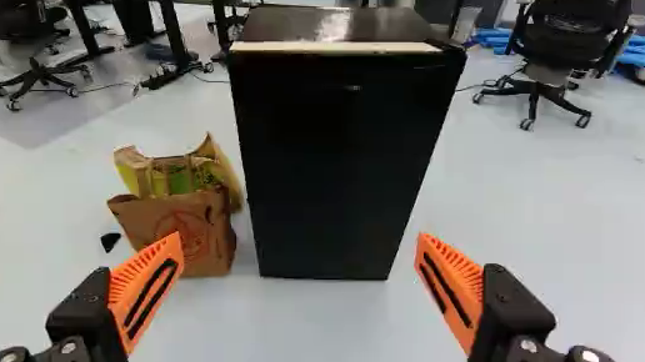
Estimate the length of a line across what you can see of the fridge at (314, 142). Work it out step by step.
Real size: about 44.6 cm
Edge pixels: (239, 141), (435, 145)
Apparent size = sqrt((435 - 239)^2 + (145 - 141)^2) = 196 px
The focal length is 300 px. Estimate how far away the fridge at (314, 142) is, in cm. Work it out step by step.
Depth = focal length * real size / apparent size = 300 * 44.6 / 196 = 68.3 cm
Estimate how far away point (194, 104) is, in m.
2.066
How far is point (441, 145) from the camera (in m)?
1.650
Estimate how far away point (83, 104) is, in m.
2.083
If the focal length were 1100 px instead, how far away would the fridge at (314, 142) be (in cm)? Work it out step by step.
Depth = focal length * real size / apparent size = 1100 * 44.6 / 196 = 250.3 cm
